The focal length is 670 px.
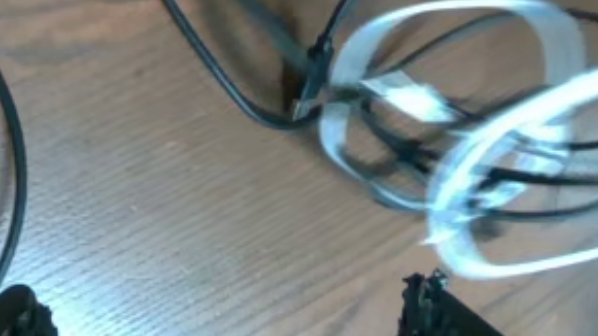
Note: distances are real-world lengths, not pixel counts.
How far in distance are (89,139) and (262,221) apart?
99mm

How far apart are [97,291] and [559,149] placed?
1.045 feet

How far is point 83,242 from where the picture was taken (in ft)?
0.940

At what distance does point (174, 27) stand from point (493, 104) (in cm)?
21.8

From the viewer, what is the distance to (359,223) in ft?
1.228

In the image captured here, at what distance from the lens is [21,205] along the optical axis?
26.9cm

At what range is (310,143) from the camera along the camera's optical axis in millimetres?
348

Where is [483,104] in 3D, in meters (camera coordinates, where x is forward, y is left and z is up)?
(0.418, -0.111, 0.040)

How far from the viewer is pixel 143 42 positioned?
0.947ft

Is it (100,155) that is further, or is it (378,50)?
(378,50)

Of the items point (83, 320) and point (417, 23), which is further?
point (417, 23)

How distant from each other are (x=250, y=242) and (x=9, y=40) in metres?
0.150

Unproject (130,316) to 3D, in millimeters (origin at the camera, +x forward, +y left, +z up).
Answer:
(305, 76, -66)

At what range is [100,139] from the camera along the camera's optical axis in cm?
28.4

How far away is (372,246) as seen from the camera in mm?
381

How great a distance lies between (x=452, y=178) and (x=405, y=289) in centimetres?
7.2

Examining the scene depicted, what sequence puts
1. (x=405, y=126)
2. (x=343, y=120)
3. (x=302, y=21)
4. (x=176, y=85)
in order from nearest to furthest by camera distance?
(x=176, y=85), (x=302, y=21), (x=343, y=120), (x=405, y=126)

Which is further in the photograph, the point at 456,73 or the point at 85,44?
the point at 456,73

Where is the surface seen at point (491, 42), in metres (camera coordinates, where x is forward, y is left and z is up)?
(0.415, -0.117, 0.077)

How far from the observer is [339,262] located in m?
0.369

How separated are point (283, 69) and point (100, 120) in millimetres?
97

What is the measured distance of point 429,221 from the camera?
405 mm

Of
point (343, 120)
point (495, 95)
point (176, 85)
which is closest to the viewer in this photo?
point (176, 85)
